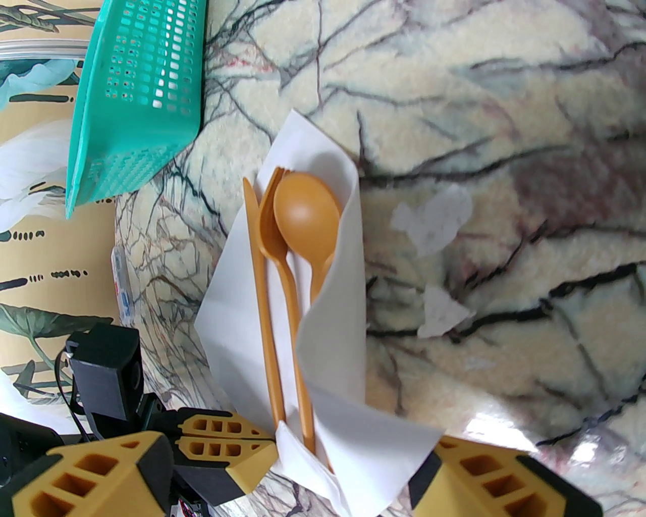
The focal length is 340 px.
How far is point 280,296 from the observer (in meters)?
0.190

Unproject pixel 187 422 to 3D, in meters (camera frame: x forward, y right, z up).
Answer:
(0.203, -0.070, -0.109)

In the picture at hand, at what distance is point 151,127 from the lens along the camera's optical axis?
223 millimetres

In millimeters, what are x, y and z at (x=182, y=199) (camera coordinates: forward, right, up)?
(298, -100, 57)

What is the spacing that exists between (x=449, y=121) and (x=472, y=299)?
67 mm

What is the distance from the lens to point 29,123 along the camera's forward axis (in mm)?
468

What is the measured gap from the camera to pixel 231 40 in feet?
0.741

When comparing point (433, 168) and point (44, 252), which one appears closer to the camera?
point (433, 168)

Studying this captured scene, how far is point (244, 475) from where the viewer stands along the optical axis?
0.175 metres

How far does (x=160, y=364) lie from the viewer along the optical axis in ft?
1.278

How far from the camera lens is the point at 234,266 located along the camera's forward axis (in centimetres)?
22.7

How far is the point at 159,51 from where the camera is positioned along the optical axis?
21.9 centimetres

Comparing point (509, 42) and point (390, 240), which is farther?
point (390, 240)

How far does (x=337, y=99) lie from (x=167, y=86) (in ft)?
0.511

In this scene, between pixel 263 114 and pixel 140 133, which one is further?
pixel 140 133

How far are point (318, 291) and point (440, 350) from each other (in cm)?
6.4

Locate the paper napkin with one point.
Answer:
(343, 354)

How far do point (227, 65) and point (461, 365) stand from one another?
0.837 feet
